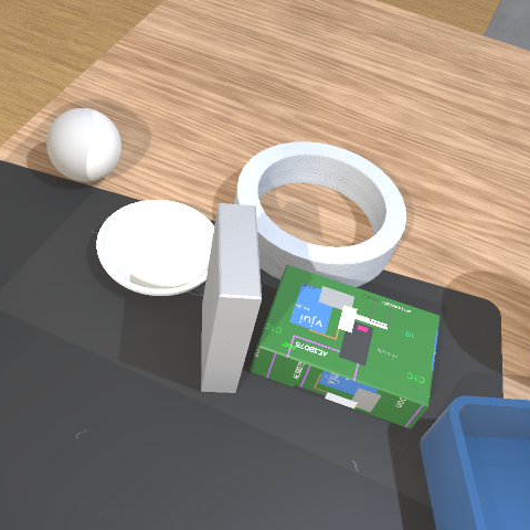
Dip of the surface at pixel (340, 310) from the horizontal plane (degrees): 0
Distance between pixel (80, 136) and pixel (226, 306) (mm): 157
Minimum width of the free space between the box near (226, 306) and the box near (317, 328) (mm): 7
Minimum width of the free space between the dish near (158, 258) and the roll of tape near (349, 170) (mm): 14
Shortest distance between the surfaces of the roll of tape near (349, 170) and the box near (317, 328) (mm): 8
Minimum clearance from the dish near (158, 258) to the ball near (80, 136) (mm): 26
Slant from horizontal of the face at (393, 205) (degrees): 0
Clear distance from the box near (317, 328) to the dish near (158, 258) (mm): 35
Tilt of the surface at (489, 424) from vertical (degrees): 0
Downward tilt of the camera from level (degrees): 49
